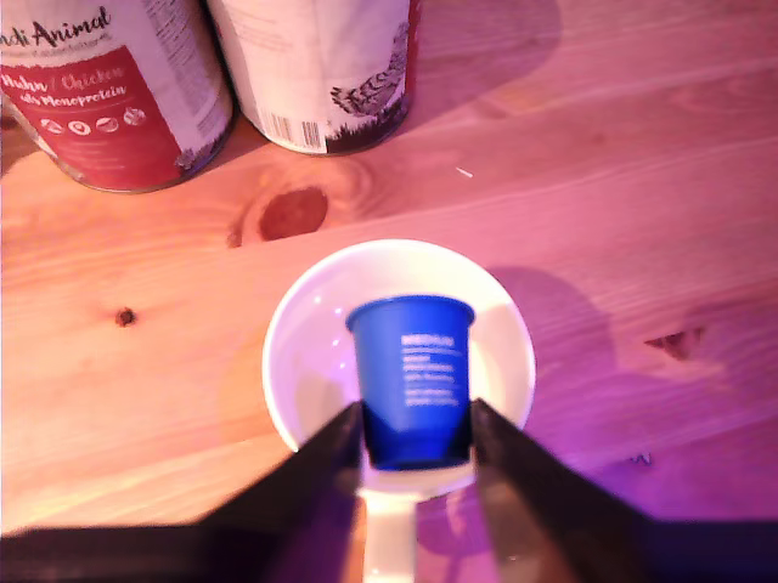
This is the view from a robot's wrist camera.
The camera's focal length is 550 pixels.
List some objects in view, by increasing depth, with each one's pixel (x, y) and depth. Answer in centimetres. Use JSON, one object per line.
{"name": "white mug", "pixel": [309, 369], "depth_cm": 18.8}
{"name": "pet food can", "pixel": [124, 95], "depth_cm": 21.7}
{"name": "pet food can", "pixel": [314, 77], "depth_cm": 23.0}

